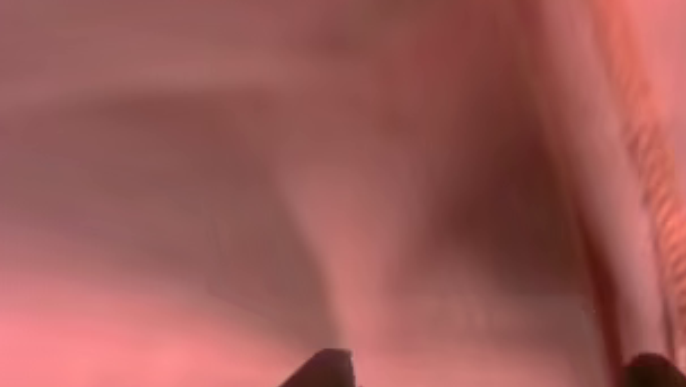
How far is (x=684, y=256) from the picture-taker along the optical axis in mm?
94

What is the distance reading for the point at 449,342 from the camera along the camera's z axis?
0.110 meters

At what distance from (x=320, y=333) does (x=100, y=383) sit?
38 mm

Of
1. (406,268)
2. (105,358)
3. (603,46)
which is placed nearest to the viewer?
(603,46)

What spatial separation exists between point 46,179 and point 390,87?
5.1 centimetres

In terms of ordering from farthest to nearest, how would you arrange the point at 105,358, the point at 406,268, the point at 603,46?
1. the point at 105,358
2. the point at 406,268
3. the point at 603,46

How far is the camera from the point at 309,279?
110mm

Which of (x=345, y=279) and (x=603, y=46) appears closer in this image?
(x=603, y=46)

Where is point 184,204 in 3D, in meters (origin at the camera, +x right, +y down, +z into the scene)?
(-0.021, 0.001, 0.108)

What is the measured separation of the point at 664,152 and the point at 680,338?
1.19 inches

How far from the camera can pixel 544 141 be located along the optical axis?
0.090 meters

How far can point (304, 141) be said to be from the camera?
9.9cm

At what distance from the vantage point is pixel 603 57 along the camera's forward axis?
0.083 metres

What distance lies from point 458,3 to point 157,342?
0.234ft

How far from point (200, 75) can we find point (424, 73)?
0.095ft

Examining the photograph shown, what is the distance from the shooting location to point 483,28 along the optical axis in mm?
85

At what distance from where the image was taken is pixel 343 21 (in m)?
0.089

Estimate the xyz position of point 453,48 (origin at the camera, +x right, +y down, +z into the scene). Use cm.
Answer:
(1.3, -1.8, 8.7)

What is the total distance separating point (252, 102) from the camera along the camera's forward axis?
0.321ft

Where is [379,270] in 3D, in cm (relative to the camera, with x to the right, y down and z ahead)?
(0.5, 1.1, 10.7)

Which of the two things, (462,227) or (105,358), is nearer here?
(462,227)
